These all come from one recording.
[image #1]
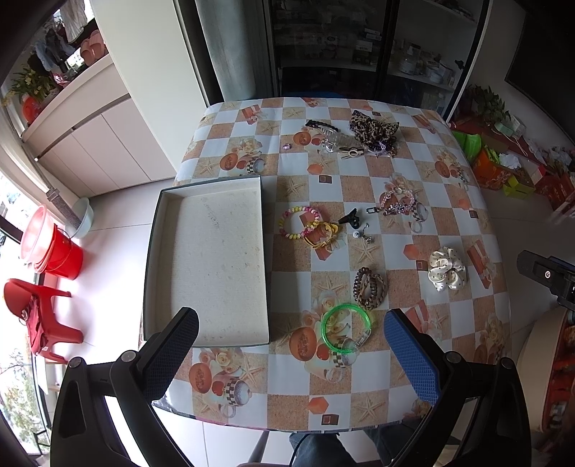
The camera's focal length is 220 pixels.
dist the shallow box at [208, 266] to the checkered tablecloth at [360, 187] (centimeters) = 32.1
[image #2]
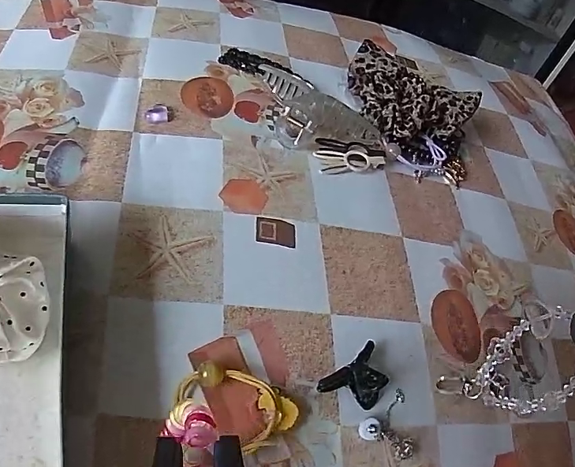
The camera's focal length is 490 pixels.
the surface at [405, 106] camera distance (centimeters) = 38.5
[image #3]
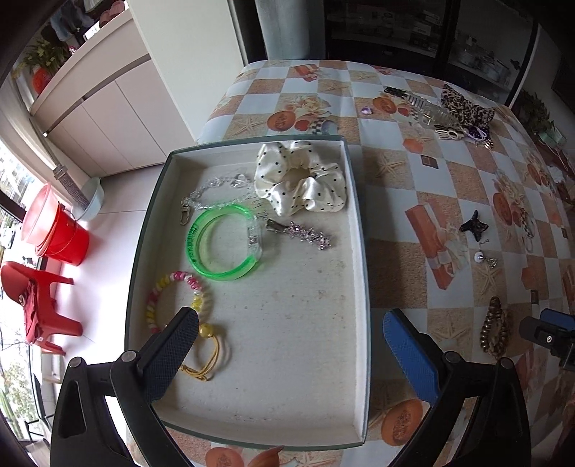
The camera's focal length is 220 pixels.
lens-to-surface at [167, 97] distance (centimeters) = 60.8
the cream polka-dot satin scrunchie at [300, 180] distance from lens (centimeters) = 20.9
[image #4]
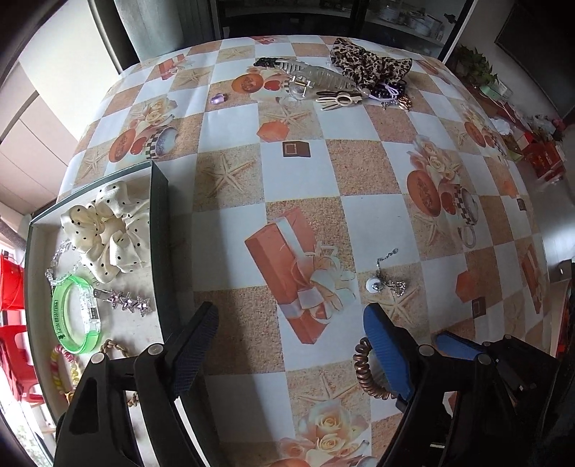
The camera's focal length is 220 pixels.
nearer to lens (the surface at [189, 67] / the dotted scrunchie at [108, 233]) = dotted scrunchie at [108, 233]
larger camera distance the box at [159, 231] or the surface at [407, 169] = surface at [407, 169]
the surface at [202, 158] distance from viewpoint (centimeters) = 19.1
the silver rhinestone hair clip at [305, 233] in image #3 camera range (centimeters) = 20.4
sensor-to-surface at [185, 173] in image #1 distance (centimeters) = 45.0
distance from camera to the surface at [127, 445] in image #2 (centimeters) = 20.6
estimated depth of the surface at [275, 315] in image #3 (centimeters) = 18.4
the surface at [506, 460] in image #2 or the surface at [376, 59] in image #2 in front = surface at [506, 460] in image #2
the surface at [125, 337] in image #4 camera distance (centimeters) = 13.6
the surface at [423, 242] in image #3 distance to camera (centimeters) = 20.1
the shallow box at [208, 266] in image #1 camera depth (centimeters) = 35.9
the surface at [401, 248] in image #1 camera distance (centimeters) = 36.3
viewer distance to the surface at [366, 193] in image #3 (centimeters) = 22.8
